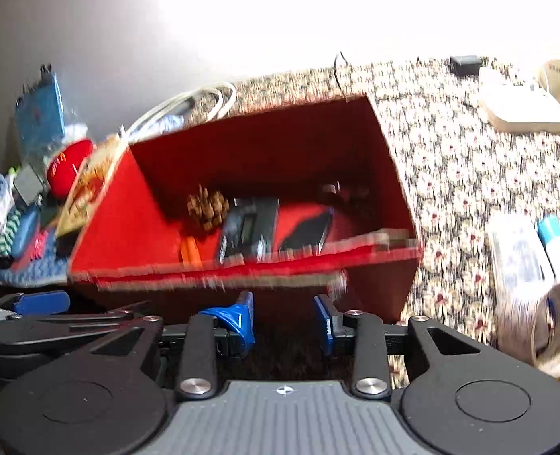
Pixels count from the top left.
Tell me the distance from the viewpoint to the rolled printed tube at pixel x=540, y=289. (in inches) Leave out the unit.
6.7

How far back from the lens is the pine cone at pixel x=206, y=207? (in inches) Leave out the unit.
13.7

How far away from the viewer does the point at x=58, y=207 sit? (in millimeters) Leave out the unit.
535

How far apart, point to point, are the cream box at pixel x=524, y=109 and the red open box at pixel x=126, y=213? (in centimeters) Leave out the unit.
58.9

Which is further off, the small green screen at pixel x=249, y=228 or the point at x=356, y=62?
point at x=356, y=62

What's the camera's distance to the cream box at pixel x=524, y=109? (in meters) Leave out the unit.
0.329

